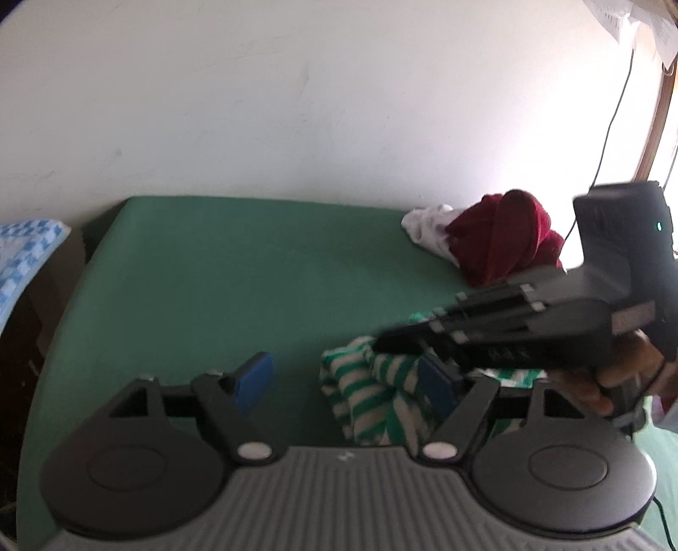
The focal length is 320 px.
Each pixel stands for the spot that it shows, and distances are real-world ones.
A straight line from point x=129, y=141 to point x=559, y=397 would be 61 cm long.
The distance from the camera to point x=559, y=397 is 8 cm.
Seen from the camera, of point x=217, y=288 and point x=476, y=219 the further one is point x=476, y=219.
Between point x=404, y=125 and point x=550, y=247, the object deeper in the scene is point x=404, y=125.
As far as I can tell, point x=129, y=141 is 40 cm from the camera.
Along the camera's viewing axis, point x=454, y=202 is 68 cm out.
